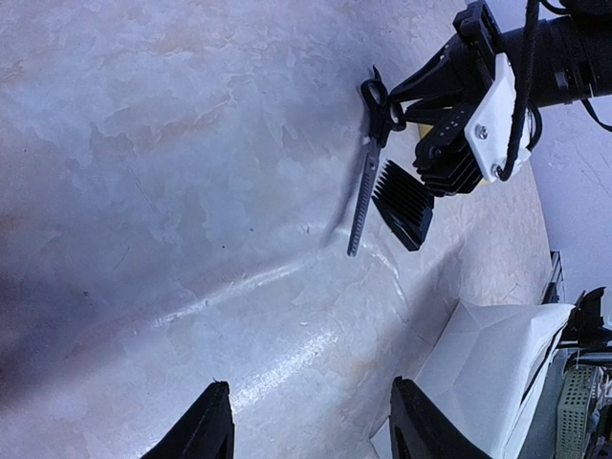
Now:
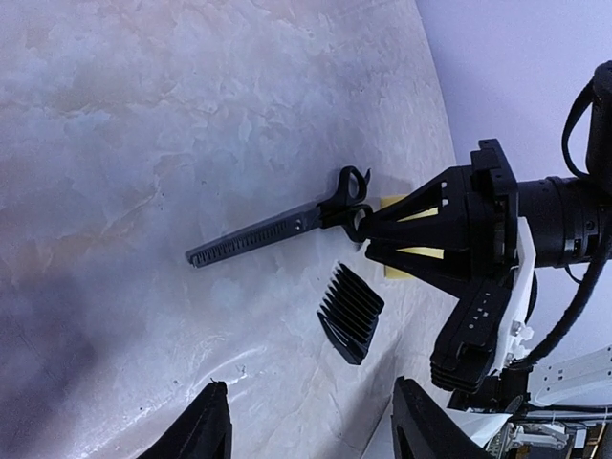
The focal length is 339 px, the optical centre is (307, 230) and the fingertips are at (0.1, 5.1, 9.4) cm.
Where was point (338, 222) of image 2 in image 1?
[388, 130]
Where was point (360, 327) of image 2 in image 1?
[413, 211]
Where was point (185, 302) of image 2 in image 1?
[258, 171]
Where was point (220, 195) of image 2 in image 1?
[278, 101]
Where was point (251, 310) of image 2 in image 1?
[311, 184]
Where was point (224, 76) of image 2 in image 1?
[268, 25]
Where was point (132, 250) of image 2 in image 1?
[216, 133]
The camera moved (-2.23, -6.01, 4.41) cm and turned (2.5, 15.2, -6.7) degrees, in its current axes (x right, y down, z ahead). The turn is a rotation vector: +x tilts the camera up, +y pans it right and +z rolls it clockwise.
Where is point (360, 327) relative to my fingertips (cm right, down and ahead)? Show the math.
Match in image 1: (413, 211)
Lens distortion: small
Without the rotation = (413, 211) rotated by (-2.5, -15.2, 6.7) degrees = (320, 233)
Shift in y = 233 - 327 = -94 px
Pixels from centre = 233 - 230 = 3 px
Depth = (focal length * move down - pixels from centre * move ahead) / shift = (339 * (-6.01) - 3 * 4.41) / (-94) = (-2037.39 - 13.23) / (-94) = -2050.62 / (-94) = 21.8 cm
Right of the camera ≈ 3.6 cm
Down from the camera ≈ 6.5 cm
From the fingertips = (right, down, depth) - fingertips = (3.6, 6.5, 21.8) - (0.1, 5.1, 9.4) = (3.5, 1.4, 12.4) cm
Would the fingertips close on that exact spot? no
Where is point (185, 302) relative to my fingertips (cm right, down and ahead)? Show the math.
Match in image 1: (258, 171)
Lens distortion: small
Without the rotation = (258, 171) rotated by (-2.5, -15.2, 6.7) degrees = (168, 171)
Shift in y = 171 - 302 = -131 px
Pixels from centre = 171 - 230 = -59 px
Depth = (focal length * move down - pixels from centre * move ahead) / shift = (339 * (-6.01) - (-59) * 4.41) / (-131) = (-2037.39 - (-260.19)) / (-131) = -1777.2 / (-131) = 13.6 cm
Right of the camera ≈ -5.2 cm
Down from the camera ≈ 3.1 cm
From the fingertips = (right, down, depth) - fingertips = (-5.2, 3.1, 13.6) - (0.1, 5.1, 9.4) = (-5.3, -2.0, 4.2) cm
Would the fingertips close on that exact spot? no
